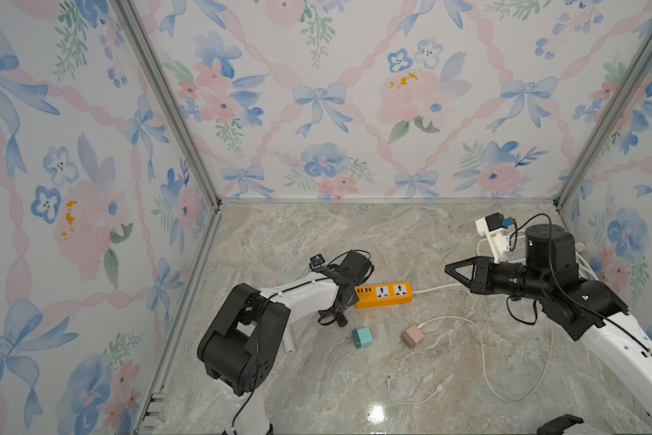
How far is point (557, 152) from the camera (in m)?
1.115
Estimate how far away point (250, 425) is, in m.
0.600
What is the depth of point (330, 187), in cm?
123.3
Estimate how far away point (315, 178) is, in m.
1.196
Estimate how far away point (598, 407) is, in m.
0.825
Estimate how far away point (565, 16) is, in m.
0.832
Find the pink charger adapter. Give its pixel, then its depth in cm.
(410, 337), 90.3 cm
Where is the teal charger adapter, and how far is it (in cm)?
(362, 337), 90.6 cm
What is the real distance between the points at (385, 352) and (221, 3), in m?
0.896
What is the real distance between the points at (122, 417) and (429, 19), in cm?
113.8
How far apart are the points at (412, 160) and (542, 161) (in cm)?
41.3
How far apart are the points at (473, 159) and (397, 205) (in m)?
0.283
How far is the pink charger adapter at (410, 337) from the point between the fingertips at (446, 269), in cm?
26.4
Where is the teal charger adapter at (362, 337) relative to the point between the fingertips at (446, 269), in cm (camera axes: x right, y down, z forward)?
-16.9, 18.4, 18.6
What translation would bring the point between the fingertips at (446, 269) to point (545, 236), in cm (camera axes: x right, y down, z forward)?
11.4, -6.5, -16.6
